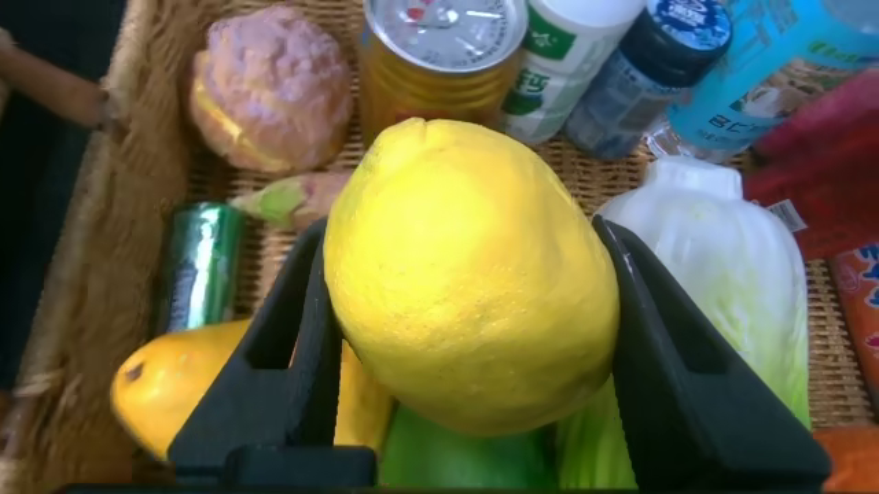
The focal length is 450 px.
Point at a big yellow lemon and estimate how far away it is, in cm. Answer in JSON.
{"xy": [467, 275], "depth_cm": 8.3}
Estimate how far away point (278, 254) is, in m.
0.217
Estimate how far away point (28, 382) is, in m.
0.129
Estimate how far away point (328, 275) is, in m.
0.100
